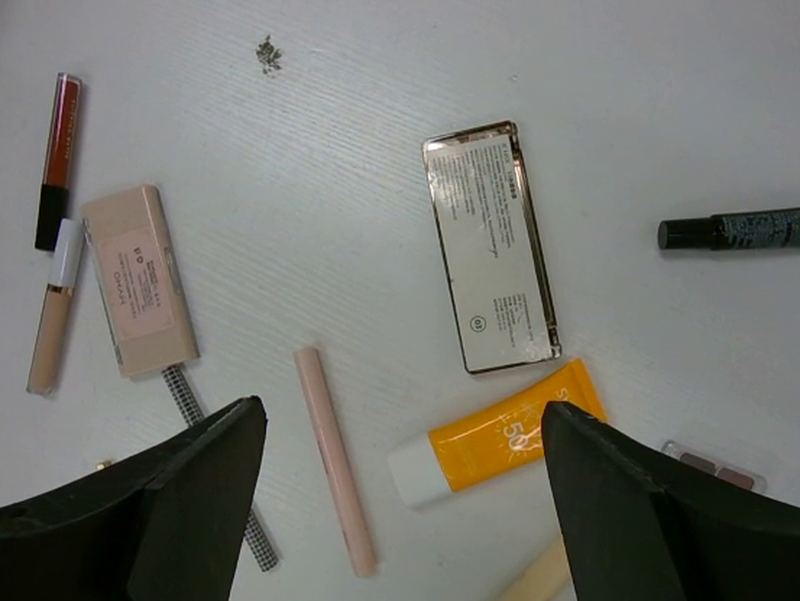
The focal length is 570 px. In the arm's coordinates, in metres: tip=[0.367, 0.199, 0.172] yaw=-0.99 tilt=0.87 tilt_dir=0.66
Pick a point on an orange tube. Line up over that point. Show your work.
Orange tube: at (515, 445)
Where the gripper would land: (433, 374)
Offset right in the image ~ 0.043 m
Offset up in the image ~ -0.035 m
Image right, in the arm's axes = (cos(yaw), sin(yaw)) = (cos(-0.99), sin(-0.99)) = (0.549, -0.836)
Image up, in the arm's axes = (-sin(yaw), cos(yaw)) = (0.836, 0.549)
Move = offset right * image right + offset up * image up = 0.043 * (0.549, -0.836) + (-0.035) * (0.836, 0.549) = (-0.006, -0.055) m
Target = tip + move = (0.367, 0.199) + (-0.006, -0.055) = (0.361, 0.144) m
Distance to move = sqrt((-0.006)**2 + (-0.055)**2) = 0.055 m
Lined up before moving (within 0.02 m)? 0.055 >= 0.02, so no
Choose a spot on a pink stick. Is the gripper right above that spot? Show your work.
Pink stick: at (333, 459)
Where the gripper would land: (433, 374)
Offset right in the image ~ -0.055 m
Offset up in the image ~ -0.046 m
Image right, in the arm's axes = (cos(yaw), sin(yaw)) = (cos(-0.99), sin(-0.99)) = (0.549, -0.836)
Image up, in the arm's axes = (-sin(yaw), cos(yaw)) = (0.836, 0.549)
Move = offset right * image right + offset up * image up = -0.055 * (0.549, -0.836) + (-0.046) * (0.836, 0.549) = (-0.069, 0.021) m
Target = tip + move = (0.367, 0.199) + (-0.069, 0.021) = (0.298, 0.220) m
Distance to move = sqrt((-0.069)**2 + 0.021**2) = 0.072 m
Lined up (within 0.02 m)? 0.072 >= 0.02, so no
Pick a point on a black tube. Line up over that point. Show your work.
Black tube: at (761, 226)
Where the gripper would land: (433, 374)
Offset right in the image ~ 0.164 m
Offset up in the image ~ 0.073 m
Image right, in the arm's axes = (cos(yaw), sin(yaw)) = (cos(-0.99), sin(-0.99)) = (0.549, -0.836)
Image up, in the arm's axes = (-sin(yaw), cos(yaw)) = (0.836, 0.549)
Move = offset right * image right + offset up * image up = 0.164 * (0.549, -0.836) + 0.073 * (0.836, 0.549) = (0.151, -0.097) m
Target = tip + move = (0.367, 0.199) + (0.151, -0.097) = (0.518, 0.102) m
Distance to move = sqrt(0.151**2 + (-0.097)**2) = 0.179 m
Lined up before moving (within 0.02 m)? 0.179 >= 0.02, so no
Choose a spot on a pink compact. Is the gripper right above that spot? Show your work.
Pink compact: at (139, 280)
Where the gripper would land: (433, 374)
Offset right in the image ~ -0.166 m
Offset up in the image ~ 0.054 m
Image right, in the arm's axes = (cos(yaw), sin(yaw)) = (cos(-0.99), sin(-0.99)) = (0.549, -0.836)
Image up, in the arm's axes = (-sin(yaw), cos(yaw)) = (0.836, 0.549)
Move = offset right * image right + offset up * image up = -0.166 * (0.549, -0.836) + 0.054 * (0.836, 0.549) = (-0.046, 0.168) m
Target = tip + move = (0.367, 0.199) + (-0.046, 0.168) = (0.321, 0.367) m
Distance to move = sqrt((-0.046)**2 + 0.168**2) = 0.174 m
Lined up (within 0.02 m)? 0.174 >= 0.02, so no
